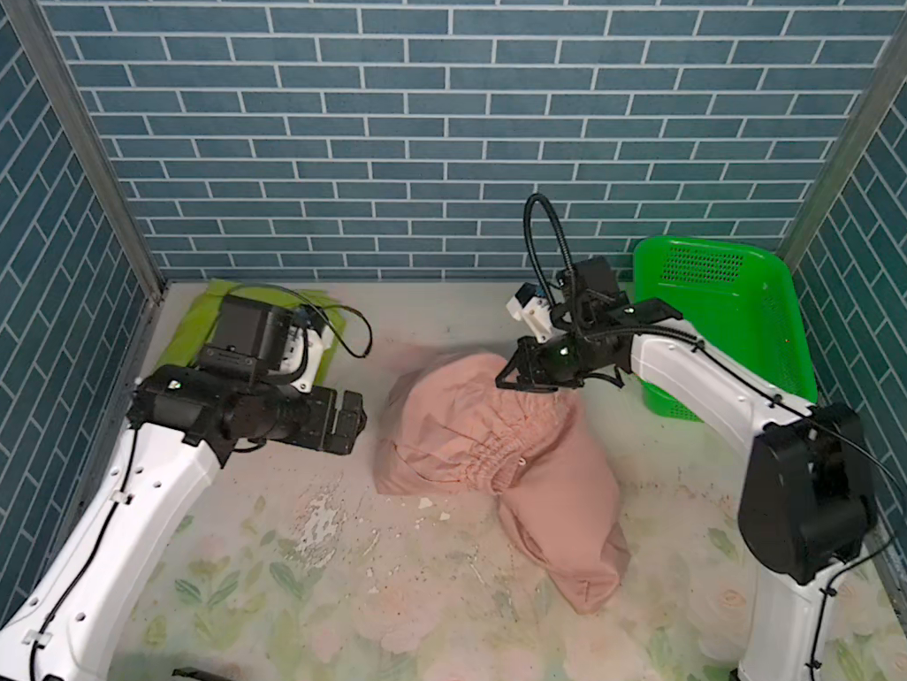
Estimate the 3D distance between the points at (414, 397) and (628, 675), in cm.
44.6
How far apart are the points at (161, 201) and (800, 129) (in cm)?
107.6
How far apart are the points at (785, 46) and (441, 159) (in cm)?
53.0
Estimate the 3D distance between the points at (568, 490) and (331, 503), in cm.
34.4
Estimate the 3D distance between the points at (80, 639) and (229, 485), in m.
0.580
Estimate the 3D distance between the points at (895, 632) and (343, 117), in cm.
105.0
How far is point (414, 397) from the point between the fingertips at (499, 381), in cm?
12.3
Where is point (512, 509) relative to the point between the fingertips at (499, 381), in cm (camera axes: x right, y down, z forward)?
1.7, 17.6, -1.9
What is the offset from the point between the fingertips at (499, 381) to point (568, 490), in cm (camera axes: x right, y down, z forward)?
9.5, 15.0, -1.7
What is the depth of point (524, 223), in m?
0.852
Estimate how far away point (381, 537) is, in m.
0.924
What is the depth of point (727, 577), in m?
0.892
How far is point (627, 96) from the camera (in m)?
1.000
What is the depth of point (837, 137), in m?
1.049
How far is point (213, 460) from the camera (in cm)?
50.7
